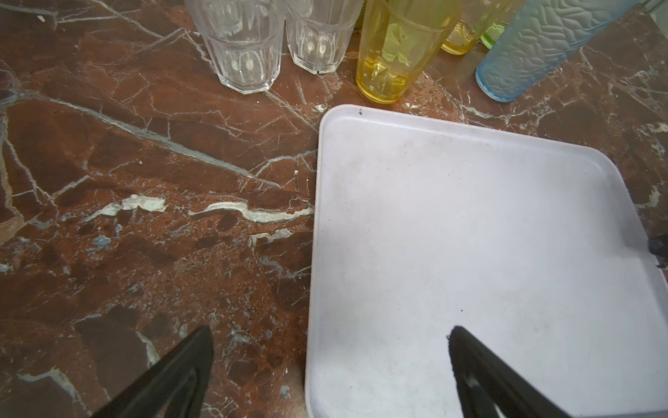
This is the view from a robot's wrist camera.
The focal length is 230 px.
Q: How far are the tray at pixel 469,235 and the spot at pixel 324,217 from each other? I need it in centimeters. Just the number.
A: 14.8
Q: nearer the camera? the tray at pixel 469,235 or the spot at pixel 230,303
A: spot at pixel 230,303
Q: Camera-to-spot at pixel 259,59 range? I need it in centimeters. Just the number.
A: 21.8
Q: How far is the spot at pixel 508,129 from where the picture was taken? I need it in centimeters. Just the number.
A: 30.4
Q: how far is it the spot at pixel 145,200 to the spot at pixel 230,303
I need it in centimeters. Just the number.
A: 10.6
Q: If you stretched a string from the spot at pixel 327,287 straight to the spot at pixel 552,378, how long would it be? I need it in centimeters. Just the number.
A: 21.3
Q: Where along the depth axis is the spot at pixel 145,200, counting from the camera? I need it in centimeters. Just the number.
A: 19.3
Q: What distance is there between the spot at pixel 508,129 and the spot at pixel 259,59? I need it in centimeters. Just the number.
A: 30.9
